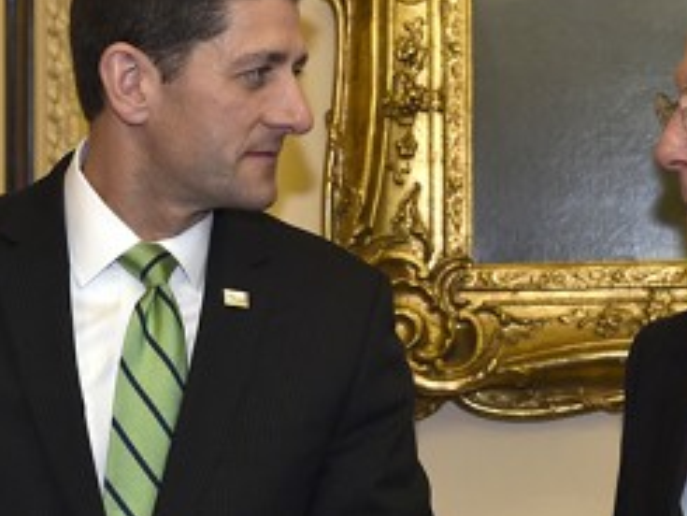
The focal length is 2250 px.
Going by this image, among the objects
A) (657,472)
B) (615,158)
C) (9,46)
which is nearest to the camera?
(657,472)

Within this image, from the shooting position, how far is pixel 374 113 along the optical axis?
4.17m

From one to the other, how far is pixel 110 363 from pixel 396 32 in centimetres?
149

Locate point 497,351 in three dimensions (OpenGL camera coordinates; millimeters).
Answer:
(283, -173, -4126)

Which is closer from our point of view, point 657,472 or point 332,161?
point 657,472

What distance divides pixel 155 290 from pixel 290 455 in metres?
0.27

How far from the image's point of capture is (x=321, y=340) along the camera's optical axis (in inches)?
115

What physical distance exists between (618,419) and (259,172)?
57.0 inches

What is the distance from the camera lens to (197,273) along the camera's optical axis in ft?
9.64

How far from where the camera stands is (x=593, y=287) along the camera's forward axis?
4.10 meters

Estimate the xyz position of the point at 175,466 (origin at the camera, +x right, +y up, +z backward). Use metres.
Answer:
(-0.21, -0.25, -2.76)

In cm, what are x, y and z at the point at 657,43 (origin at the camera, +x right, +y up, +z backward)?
(58, 39, -410)

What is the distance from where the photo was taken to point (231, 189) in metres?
2.91

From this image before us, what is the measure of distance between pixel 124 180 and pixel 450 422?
1.43 meters

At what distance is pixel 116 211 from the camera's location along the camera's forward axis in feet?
9.64

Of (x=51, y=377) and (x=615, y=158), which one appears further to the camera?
(x=615, y=158)

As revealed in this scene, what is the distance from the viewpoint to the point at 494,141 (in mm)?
4146

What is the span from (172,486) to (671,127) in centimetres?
74

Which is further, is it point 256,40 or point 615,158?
point 615,158

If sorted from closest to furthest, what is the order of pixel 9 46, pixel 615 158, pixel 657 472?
pixel 657 472 < pixel 615 158 < pixel 9 46

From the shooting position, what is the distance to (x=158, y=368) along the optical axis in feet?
9.21

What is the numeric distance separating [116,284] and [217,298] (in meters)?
0.13

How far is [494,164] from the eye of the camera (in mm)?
4145
